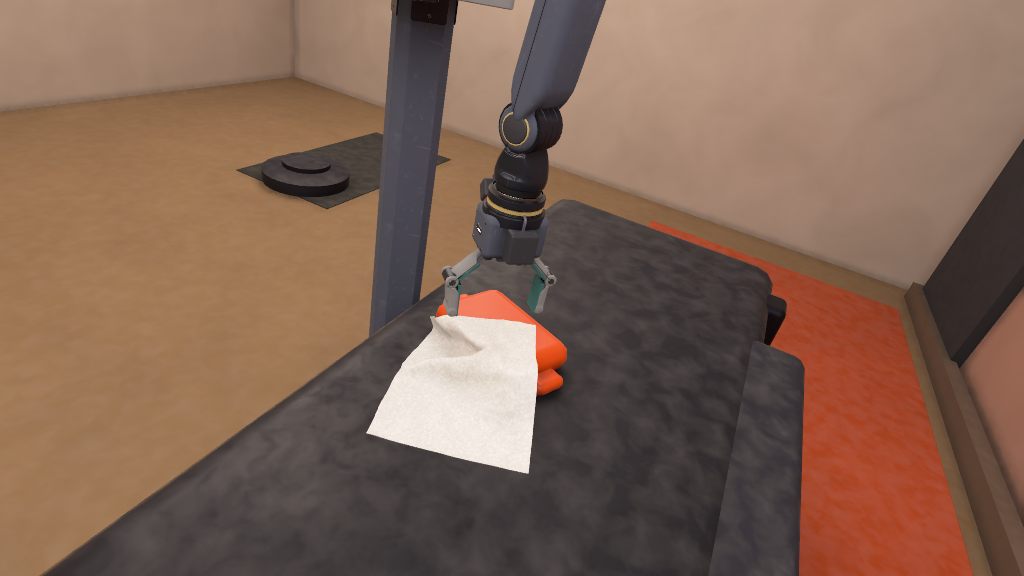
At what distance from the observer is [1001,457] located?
1.578 m

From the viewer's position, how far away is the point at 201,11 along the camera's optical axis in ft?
10.086

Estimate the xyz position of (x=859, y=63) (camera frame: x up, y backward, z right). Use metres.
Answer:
(0.978, -2.426, 1.514)

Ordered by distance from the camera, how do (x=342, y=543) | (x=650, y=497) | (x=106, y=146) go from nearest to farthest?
1. (x=342, y=543)
2. (x=650, y=497)
3. (x=106, y=146)

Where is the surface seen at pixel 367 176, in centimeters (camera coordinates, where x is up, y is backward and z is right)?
(52.0, -259.6, -67.4)

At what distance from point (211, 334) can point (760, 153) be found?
2507 mm

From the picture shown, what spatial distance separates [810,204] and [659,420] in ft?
7.853

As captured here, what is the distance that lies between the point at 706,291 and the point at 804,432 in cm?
77.0

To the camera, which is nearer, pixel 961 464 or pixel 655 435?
pixel 655 435

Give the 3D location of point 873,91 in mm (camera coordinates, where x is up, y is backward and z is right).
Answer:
(862, -2444, 1586)

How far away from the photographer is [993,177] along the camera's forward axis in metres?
2.379

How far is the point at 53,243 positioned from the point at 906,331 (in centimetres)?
312.3

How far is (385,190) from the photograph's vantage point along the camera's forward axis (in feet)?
3.266

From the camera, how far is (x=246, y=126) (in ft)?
9.380

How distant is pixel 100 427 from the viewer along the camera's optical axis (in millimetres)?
1194

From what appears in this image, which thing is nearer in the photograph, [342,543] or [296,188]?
[342,543]

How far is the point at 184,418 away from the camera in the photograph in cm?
125.5

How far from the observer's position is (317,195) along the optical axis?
2.312m

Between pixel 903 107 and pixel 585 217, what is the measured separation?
1953mm

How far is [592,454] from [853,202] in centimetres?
254.3

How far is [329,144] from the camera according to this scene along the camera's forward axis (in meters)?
2.867

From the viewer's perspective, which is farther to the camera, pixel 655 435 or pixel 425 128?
pixel 425 128

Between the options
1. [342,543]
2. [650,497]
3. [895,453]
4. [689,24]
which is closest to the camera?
[342,543]
